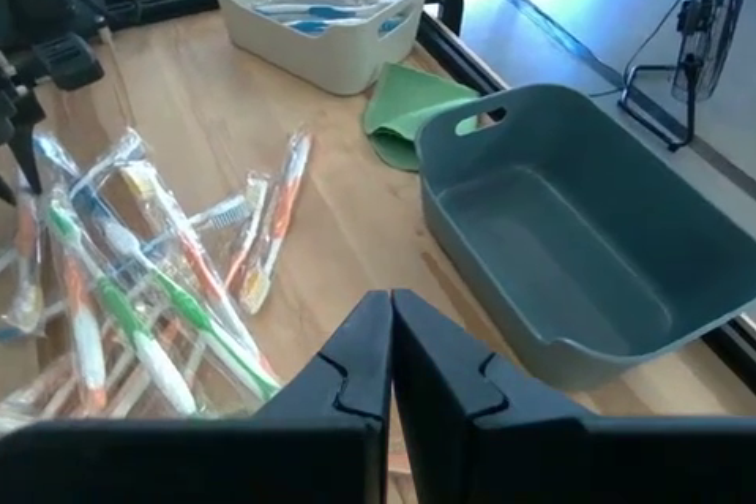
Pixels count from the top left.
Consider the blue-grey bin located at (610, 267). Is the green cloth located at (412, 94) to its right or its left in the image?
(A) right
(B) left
(B)
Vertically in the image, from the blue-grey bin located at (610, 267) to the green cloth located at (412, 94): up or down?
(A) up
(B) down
(A)
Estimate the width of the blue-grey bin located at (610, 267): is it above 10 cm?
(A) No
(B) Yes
(B)
